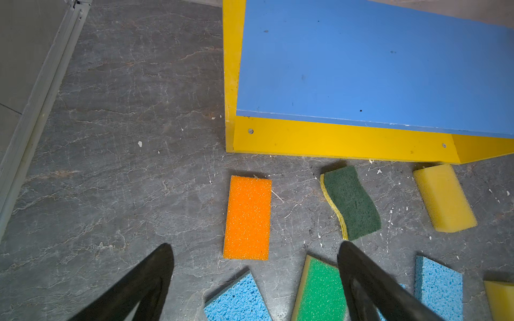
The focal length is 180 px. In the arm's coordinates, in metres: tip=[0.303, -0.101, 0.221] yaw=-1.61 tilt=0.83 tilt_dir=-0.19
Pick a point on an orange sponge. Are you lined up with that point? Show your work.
Orange sponge: pixel (247, 216)
Where the gripper would land if lowered vertically: (237, 234)
Error right in the image ≈ 0.015 m
Error up in the image ≈ 0.025 m
Image right, in the arm's axes = (cos(yaw), sin(yaw)) = (cos(-1.61), sin(-1.61)) = (-0.039, -0.999)
Image up, in the arm's axes = (-sin(yaw), cos(yaw)) = (0.999, -0.039)
Move = error right × image right + error up × image up = 0.015 × (-0.039, -0.999) + 0.025 × (0.999, -0.039) = (0.024, -0.016) m
Target = tip + move = (0.303, -0.101) + (0.024, -0.016) = (0.327, -0.117) m
Length of the move = √(0.024² + (-0.016)²) = 0.029 m
Lined up (within 0.02 m)? 0.029 ≥ 0.02, so no
